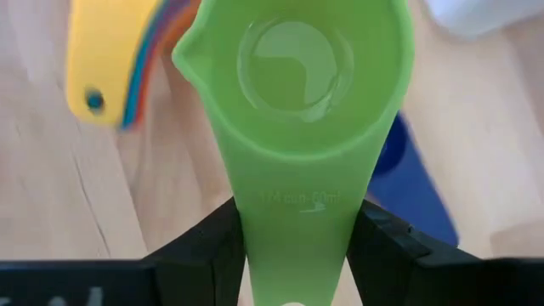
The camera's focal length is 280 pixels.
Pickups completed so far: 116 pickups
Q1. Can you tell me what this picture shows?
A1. A black gripper is holding a green measuring cup by its handle above a light wood-toned surface, with blurry yellow, orange, blue and white items behind it.

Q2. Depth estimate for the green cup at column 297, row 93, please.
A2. The camera is 9.6cm from the green cup at column 297, row 93.

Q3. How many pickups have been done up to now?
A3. So far, 116 pickups have been completed.

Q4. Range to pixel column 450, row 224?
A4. It's about 18.5cm away.

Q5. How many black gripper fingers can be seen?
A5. Two

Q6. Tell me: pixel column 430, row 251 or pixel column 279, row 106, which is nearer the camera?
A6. Looks like pixel column 430, row 251.

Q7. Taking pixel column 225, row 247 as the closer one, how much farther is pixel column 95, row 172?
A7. 12.1cm behind.

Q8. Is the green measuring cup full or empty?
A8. Empty

